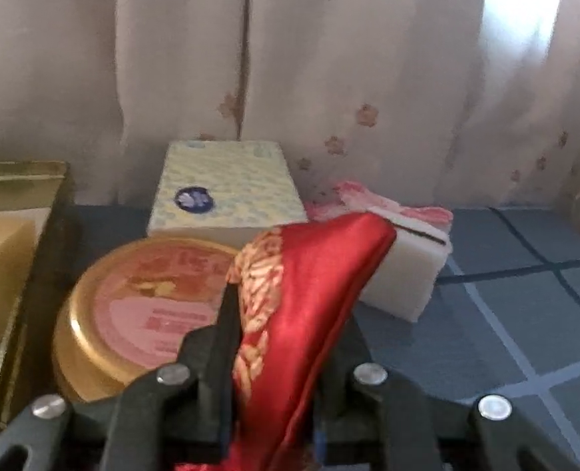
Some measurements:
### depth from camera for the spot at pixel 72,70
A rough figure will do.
Roughly 25 centimeters.

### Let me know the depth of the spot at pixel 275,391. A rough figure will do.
Roughly 8 centimeters.

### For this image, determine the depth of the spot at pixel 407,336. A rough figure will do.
Roughly 24 centimeters.

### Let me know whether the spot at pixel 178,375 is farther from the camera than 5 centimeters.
Yes.

